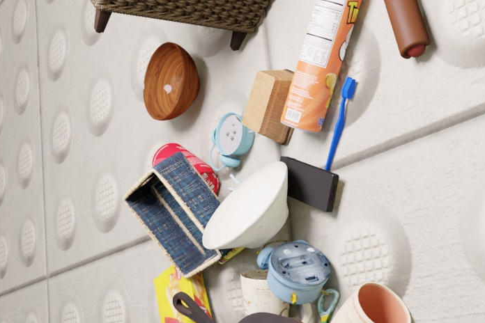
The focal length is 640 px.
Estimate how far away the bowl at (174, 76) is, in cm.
122.2
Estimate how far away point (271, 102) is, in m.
0.978
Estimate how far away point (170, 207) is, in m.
1.065
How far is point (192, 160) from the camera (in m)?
1.149
